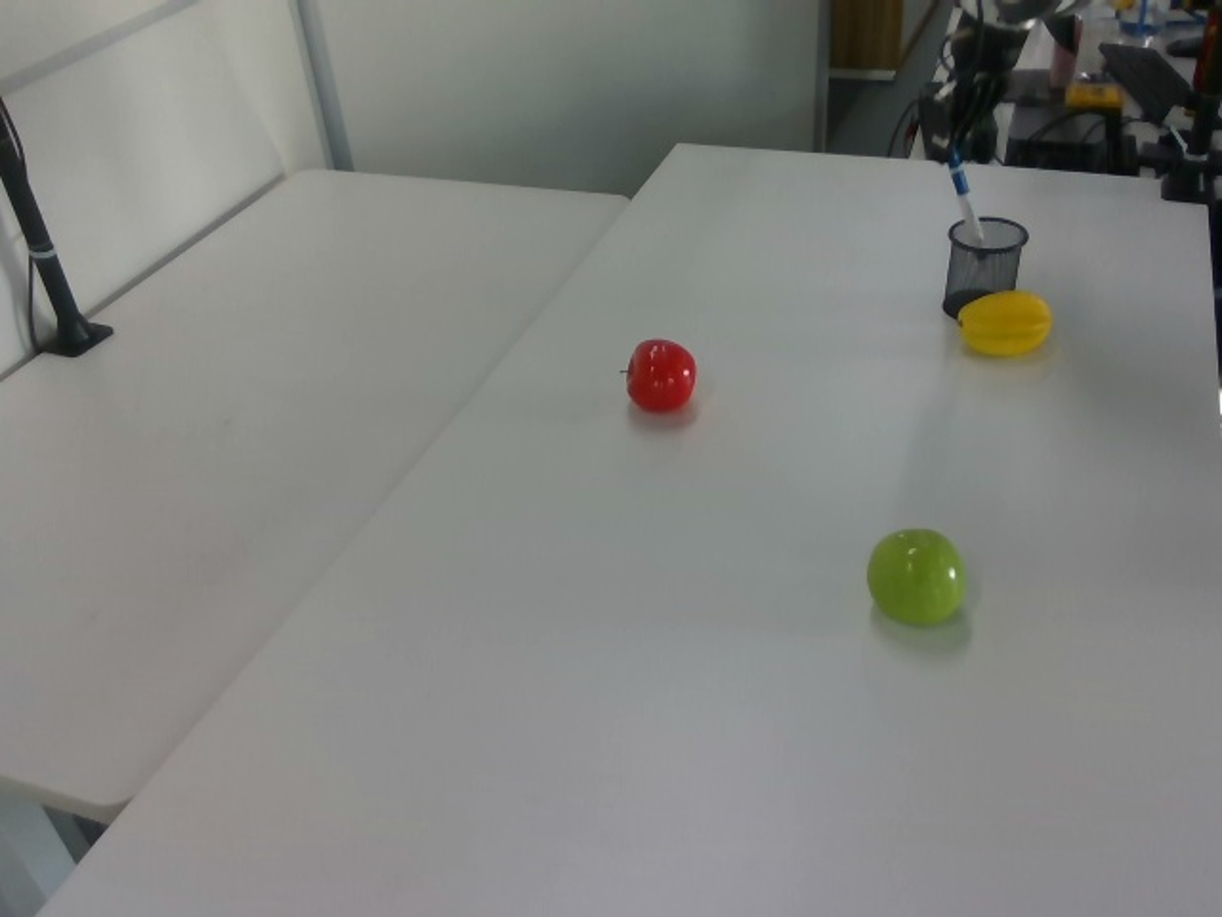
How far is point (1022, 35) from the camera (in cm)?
123.4
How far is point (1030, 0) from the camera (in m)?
1.066
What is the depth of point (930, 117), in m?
1.301
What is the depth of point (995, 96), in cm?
133.5
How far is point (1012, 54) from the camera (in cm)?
124.4
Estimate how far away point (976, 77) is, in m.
1.279
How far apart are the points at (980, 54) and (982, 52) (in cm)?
0.3
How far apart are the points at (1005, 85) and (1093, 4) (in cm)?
22.8
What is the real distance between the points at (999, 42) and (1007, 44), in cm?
0.9
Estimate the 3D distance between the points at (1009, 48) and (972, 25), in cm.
4.5
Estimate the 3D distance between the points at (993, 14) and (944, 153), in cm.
18.1
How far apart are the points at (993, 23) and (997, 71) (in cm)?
5.8
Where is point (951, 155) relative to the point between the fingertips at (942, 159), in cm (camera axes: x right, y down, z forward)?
1.1, -0.4, -0.1
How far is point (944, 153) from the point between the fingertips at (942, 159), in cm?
2.4
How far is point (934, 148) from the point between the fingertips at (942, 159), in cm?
3.0
